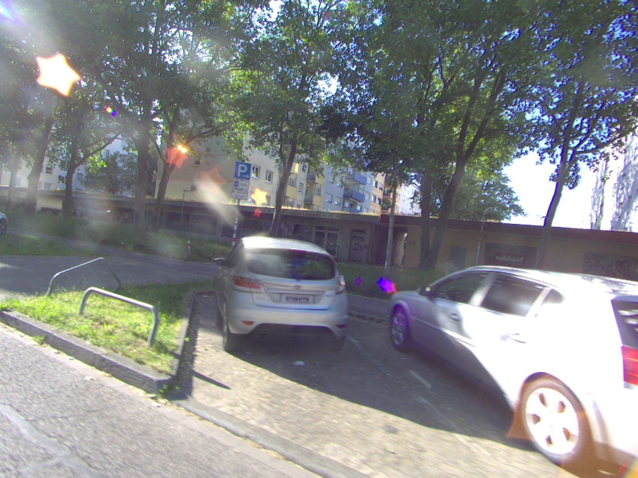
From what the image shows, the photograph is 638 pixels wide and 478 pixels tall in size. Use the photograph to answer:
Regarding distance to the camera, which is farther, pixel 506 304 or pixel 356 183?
pixel 356 183

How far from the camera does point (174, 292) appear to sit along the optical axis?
7683 millimetres

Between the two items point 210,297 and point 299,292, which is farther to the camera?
point 210,297

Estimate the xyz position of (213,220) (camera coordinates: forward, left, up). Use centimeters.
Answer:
(4585, 1240, 212)

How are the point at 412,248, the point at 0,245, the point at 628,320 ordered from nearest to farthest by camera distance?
the point at 628,320 < the point at 0,245 < the point at 412,248

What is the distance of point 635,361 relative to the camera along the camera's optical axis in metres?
2.78

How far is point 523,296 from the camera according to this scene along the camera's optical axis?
380 cm

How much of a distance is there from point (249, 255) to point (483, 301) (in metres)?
2.75

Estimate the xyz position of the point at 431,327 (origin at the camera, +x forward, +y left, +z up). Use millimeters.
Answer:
(5127, -1454, -1105)

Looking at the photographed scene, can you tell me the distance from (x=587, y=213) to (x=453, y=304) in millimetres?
69991

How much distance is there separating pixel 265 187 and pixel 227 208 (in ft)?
31.1

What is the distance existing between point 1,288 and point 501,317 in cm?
826

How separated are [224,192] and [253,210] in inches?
317

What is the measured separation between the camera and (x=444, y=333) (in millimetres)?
4748

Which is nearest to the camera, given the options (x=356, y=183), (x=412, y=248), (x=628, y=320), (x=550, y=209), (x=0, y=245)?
(x=628, y=320)

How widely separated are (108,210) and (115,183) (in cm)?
1257

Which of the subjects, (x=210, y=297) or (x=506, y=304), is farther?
(x=210, y=297)

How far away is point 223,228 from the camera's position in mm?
37978

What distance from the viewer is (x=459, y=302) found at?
4.71 meters

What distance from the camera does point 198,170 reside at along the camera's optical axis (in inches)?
1674

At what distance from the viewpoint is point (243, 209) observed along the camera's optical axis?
34.5 meters

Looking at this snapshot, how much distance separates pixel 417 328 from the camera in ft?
17.9

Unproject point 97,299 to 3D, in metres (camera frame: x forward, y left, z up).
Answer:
(6.18, 3.56, -0.93)
